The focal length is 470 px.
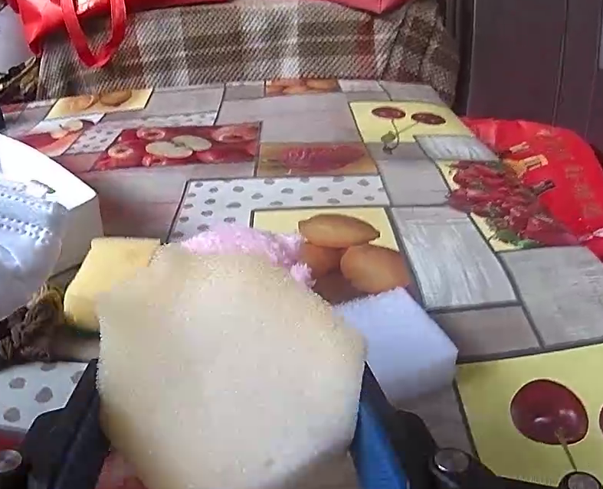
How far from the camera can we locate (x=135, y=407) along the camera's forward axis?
0.312 ft

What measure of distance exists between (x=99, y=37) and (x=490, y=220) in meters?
0.69

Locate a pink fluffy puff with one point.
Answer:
(241, 240)

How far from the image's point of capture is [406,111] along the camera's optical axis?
532mm

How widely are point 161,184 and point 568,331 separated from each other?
0.32 metres

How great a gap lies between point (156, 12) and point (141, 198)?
0.50 meters

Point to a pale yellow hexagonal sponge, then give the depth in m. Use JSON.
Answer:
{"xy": [225, 379], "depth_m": 0.099}

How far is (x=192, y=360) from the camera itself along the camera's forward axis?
10.2 cm

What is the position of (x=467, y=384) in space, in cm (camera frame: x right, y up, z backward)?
(7.8, -6.3, -20.2)

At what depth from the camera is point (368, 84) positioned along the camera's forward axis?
0.61 m

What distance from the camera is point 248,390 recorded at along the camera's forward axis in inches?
3.83

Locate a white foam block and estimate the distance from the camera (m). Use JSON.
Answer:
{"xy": [402, 340], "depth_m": 0.203}

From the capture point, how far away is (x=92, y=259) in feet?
0.79

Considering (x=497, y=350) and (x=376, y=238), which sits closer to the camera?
(x=497, y=350)

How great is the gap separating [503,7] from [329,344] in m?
0.75

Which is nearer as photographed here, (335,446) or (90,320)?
(335,446)

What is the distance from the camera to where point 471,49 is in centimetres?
68.9

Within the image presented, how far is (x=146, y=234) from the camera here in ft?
1.04

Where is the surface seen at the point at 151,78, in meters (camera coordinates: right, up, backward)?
(-0.253, 0.291, -0.754)

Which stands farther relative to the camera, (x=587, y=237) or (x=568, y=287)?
(x=587, y=237)
